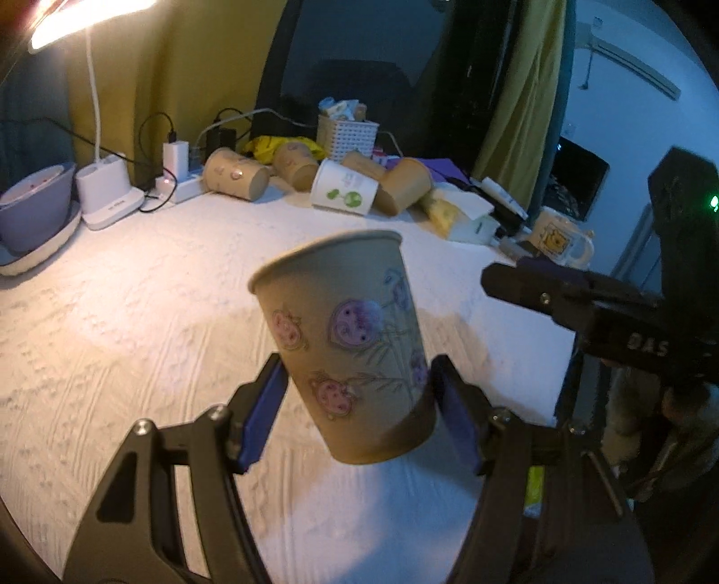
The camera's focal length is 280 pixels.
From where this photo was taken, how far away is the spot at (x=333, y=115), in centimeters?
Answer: 44.4 centimeters.
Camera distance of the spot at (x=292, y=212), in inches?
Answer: Depth: 14.0 inches.
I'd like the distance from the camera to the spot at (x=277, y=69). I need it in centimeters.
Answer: Close to 39.6 centimeters.
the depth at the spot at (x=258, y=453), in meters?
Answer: I'd say 0.075 meters.
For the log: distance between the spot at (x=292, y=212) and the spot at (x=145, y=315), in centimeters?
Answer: I get 23.8 centimeters.
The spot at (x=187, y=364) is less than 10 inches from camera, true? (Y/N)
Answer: Y.
